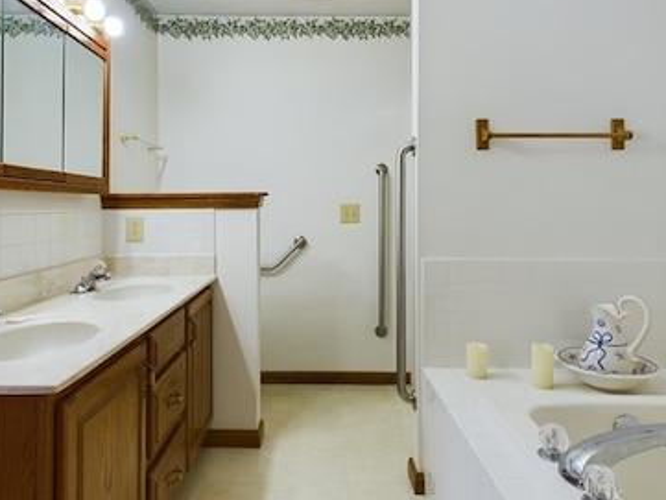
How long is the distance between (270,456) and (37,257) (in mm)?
1313

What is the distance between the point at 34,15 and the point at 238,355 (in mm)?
1629

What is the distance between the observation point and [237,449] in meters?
2.50

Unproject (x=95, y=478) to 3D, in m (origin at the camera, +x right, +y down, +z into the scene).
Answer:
(-0.54, 0.50, 1.22)

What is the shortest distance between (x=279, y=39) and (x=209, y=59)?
46cm

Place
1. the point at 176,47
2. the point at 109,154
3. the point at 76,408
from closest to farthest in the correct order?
1. the point at 76,408
2. the point at 109,154
3. the point at 176,47

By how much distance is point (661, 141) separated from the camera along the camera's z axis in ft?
6.53

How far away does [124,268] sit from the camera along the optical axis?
7.96 ft

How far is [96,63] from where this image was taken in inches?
84.0

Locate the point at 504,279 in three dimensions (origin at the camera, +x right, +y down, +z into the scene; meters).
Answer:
(0.66, 0.10, 2.04)

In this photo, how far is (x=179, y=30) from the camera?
3.03 metres

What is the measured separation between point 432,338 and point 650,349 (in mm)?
844

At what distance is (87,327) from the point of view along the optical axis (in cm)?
151

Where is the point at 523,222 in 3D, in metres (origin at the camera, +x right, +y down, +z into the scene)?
(0.73, -0.12, 2.02)

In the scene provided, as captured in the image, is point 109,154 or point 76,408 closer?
point 76,408

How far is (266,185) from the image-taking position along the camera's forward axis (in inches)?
124

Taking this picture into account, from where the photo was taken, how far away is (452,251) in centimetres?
203

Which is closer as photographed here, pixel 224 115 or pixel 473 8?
pixel 473 8

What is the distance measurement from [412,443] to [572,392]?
3.18ft

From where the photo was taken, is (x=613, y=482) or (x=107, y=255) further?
(x=107, y=255)

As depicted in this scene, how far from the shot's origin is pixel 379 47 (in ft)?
10.1

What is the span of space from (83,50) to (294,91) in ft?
4.47

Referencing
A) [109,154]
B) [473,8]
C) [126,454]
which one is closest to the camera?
[126,454]
